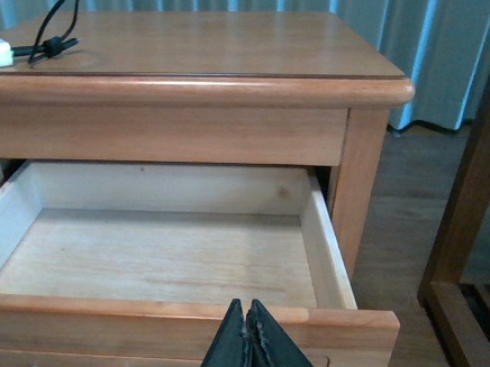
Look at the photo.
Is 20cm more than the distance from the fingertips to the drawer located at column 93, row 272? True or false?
false

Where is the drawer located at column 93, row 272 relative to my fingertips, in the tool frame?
12.1cm to the left; 22.8cm down; 30.5cm forward

